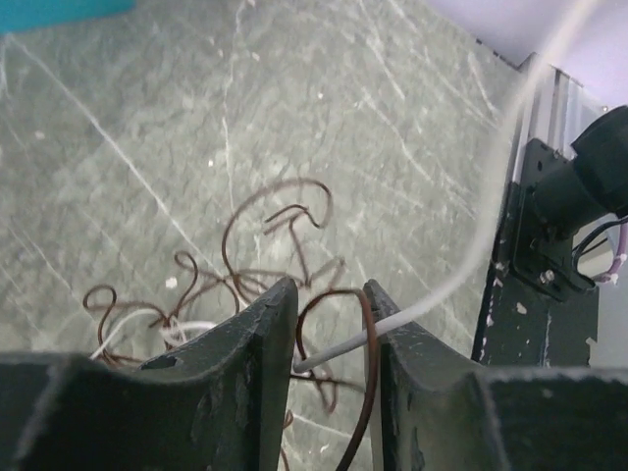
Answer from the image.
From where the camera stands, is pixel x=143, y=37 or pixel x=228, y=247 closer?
pixel x=228, y=247
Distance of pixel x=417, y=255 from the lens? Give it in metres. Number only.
0.354
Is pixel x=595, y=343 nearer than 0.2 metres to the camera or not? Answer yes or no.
no
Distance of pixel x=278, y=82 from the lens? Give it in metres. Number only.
0.385
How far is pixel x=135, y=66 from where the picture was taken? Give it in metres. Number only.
0.340
